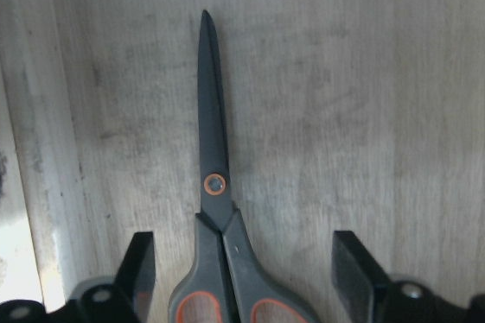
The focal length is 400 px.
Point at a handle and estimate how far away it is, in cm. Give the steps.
Position in the image: (207, 281)
Edges: (173, 291), (229, 283)
Size in the image = √((229 - 173)² + (291 - 283)²) = 57 px
Physical size ≈ 3.0 cm
Distance from the camera = focal length × physical size / size in the image = 400 × 3.0 / 57 = 21.1 cm
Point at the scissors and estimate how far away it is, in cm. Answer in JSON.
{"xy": [226, 275], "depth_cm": 19.9}
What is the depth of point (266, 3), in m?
0.185
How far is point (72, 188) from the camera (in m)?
0.194
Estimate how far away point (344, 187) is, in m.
0.197
